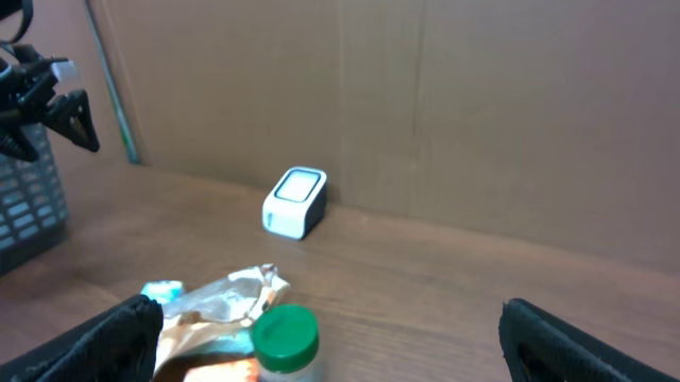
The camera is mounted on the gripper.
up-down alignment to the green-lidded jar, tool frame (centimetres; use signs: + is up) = -20
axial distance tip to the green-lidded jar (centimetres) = 18
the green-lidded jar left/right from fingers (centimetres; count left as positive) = 5
